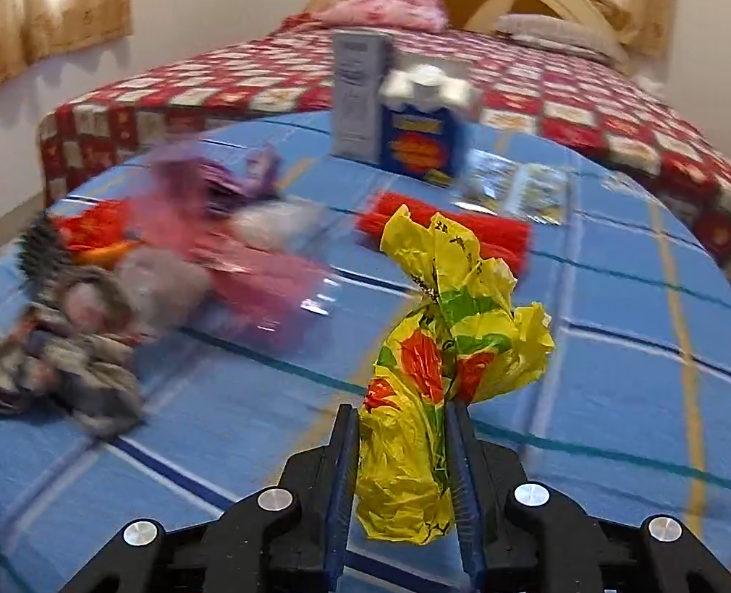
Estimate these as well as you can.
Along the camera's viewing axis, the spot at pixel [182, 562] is 2.5 in out.
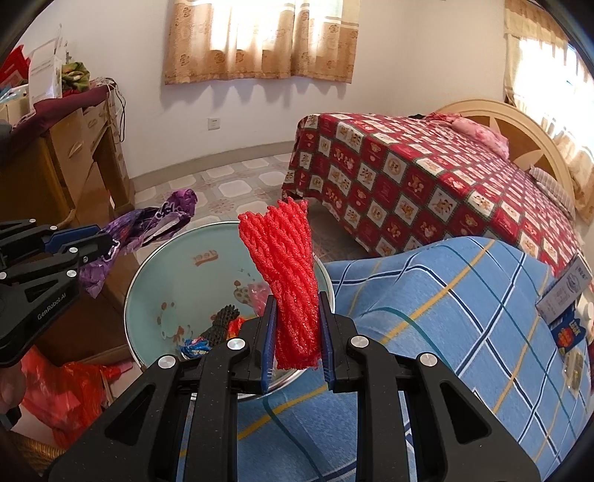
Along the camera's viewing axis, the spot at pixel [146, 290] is 9.1 in out.
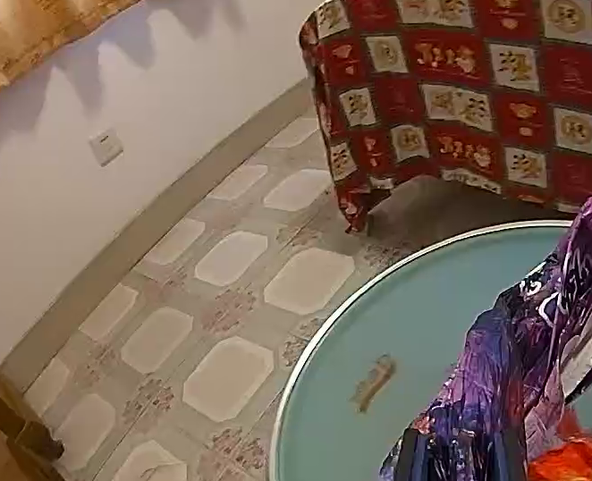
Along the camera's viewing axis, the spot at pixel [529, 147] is 34.7 in out.
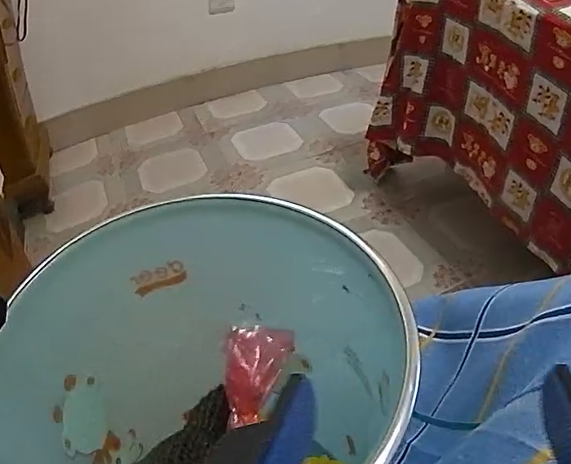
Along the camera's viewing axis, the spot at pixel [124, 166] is 59.1 in out.
